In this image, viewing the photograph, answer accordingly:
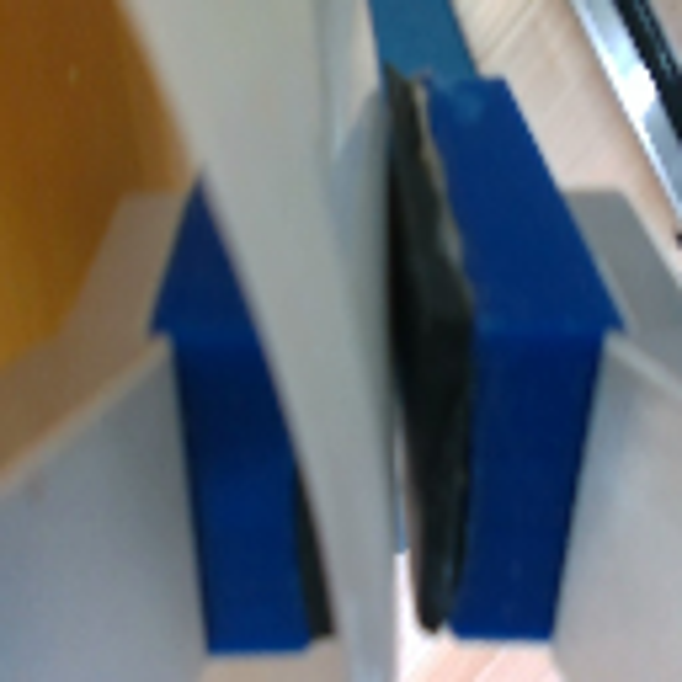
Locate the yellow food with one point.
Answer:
[66,189]

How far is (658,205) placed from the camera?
390mm

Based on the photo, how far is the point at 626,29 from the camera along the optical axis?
367mm

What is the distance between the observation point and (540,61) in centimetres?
37.3

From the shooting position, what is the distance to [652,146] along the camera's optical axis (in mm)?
372

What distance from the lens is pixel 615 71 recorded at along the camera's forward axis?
0.369 metres

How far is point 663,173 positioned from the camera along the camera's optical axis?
1.236 feet

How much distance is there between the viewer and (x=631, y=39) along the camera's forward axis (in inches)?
14.46

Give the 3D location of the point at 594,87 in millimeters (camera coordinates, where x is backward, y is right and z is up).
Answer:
(-376, 143, 107)

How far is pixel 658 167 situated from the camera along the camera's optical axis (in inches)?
14.90

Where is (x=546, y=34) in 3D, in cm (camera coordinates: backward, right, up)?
(-37.0, 11.4, 12.7)
